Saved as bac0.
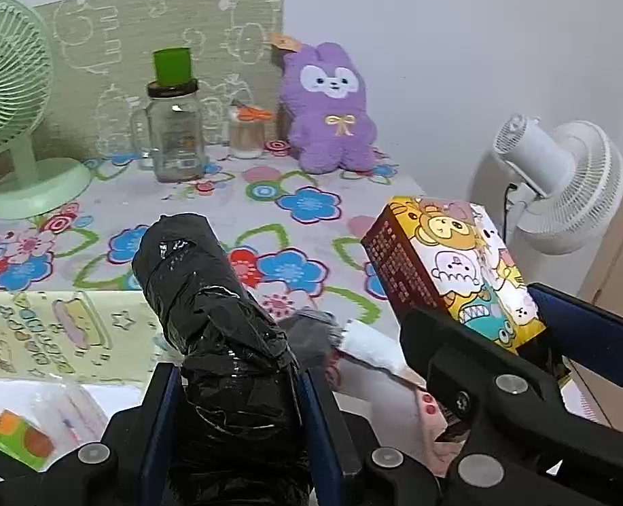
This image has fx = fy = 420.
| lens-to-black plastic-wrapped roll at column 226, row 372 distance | 10.0 cm |
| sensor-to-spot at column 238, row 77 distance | 64.3 cm |
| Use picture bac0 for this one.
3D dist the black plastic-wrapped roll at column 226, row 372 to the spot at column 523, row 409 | 7.0 cm |
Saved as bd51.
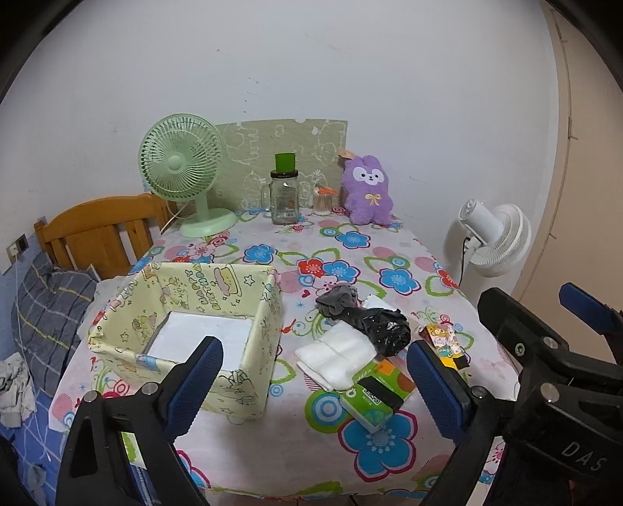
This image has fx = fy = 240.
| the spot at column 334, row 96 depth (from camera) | 55.9 cm |
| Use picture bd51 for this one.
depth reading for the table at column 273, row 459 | 18.0 cm |
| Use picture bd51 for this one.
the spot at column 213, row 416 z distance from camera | 21.3 cm |
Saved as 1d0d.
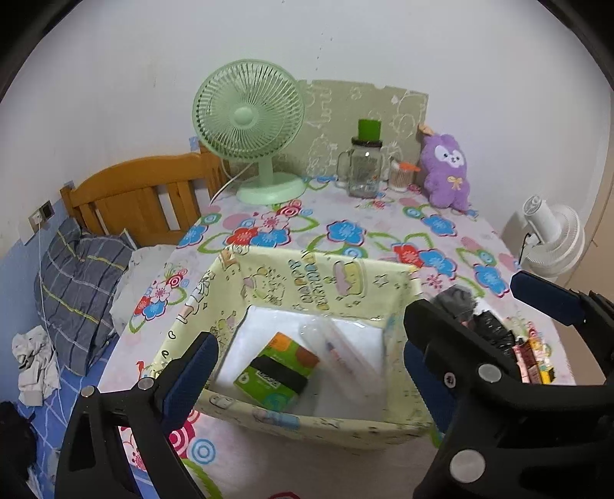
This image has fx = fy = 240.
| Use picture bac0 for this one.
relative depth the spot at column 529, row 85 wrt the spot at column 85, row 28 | 27.8 cm |
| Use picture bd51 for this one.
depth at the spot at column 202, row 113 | 54.2 cm |
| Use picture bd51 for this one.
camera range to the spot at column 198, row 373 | 8.4 cm |
